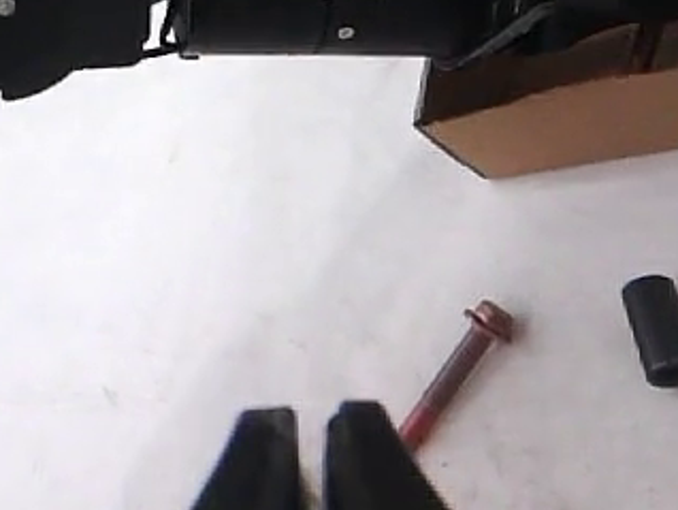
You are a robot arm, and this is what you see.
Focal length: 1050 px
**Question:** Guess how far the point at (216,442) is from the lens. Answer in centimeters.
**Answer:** ~49.6 cm

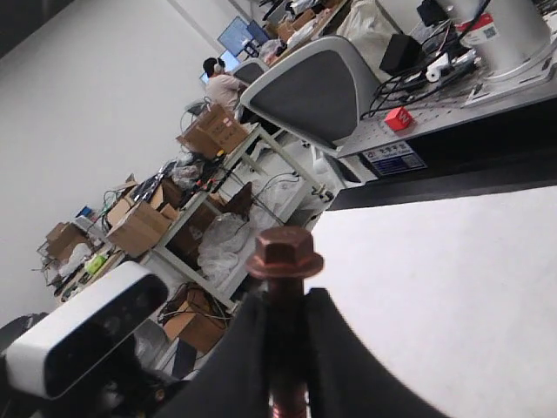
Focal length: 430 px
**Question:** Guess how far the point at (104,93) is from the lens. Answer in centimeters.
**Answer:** ~451.5 cm

